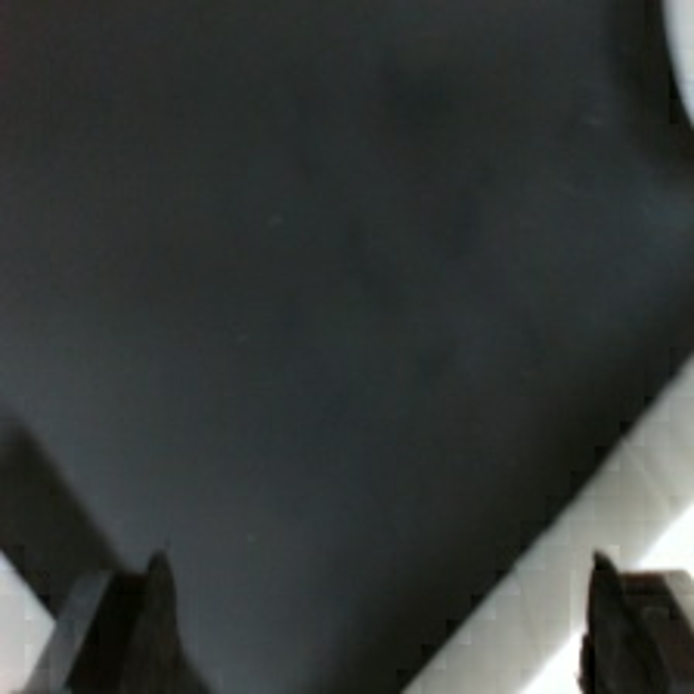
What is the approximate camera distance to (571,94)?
159 millimetres

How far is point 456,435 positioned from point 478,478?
14 millimetres

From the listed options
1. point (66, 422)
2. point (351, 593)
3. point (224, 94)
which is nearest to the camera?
point (224, 94)

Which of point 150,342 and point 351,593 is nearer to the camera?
point 150,342

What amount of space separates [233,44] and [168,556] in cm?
11.4

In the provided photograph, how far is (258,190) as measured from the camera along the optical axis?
0.533ft

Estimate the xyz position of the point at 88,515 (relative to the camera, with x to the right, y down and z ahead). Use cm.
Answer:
(-10.1, 3.8, 18.9)

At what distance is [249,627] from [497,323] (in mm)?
121

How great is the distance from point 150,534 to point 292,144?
103mm

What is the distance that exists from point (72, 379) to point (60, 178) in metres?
0.041

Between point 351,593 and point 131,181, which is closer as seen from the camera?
point 131,181

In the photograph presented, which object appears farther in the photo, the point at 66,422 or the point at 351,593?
the point at 351,593

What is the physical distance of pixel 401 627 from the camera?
0.205m

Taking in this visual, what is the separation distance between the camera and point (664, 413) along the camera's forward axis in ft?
0.590

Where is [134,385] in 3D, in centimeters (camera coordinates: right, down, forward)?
(-7.8, 0.9, 17.7)

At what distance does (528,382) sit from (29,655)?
20.4cm

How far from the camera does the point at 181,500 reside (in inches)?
7.41

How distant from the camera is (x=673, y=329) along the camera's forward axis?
17.9cm

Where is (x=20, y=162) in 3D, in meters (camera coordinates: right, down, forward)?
(-0.107, -0.032, 0.158)

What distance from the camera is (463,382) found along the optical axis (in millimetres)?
181

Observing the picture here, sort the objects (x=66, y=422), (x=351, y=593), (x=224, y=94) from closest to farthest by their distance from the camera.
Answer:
1. (x=224, y=94)
2. (x=66, y=422)
3. (x=351, y=593)

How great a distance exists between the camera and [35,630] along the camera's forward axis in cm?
19.5

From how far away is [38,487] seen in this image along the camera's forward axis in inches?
7.28
